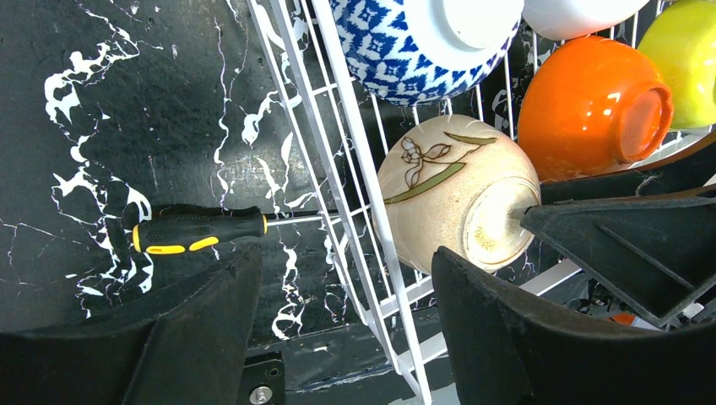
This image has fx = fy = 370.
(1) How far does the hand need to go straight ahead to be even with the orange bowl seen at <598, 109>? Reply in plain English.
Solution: About 13 centimetres.
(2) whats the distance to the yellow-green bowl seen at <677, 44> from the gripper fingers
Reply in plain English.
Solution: Around 32 centimetres to the yellow-green bowl seen at <677, 44>.
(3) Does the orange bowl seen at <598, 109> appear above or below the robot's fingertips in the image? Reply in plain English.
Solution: In the image, the orange bowl seen at <598, 109> is above the robot's fingertips.
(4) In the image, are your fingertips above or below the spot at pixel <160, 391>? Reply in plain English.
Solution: In the image, the fingertips are above the spot at pixel <160, 391>.
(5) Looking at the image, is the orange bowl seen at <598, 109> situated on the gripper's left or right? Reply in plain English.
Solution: The orange bowl seen at <598, 109>? right.
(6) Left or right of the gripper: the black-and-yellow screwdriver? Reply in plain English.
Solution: That's left.
